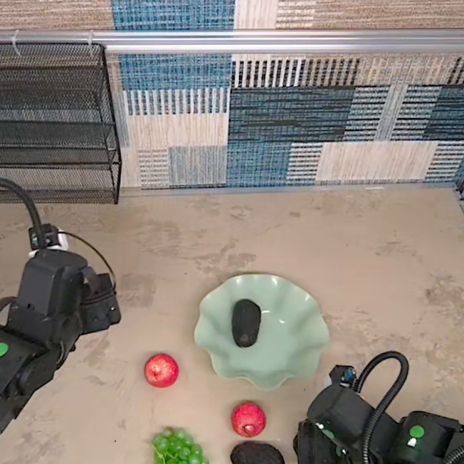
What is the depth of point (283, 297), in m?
1.004
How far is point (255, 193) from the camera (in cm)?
126.5
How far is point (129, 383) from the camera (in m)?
0.944
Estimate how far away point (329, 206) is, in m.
1.214
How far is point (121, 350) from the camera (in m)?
0.976
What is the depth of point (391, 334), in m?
1.006
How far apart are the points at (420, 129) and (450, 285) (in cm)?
34.0
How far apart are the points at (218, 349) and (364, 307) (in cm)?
30.2
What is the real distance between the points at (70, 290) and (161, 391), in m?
0.410
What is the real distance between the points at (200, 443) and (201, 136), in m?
0.630
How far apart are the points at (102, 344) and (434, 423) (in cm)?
58.6
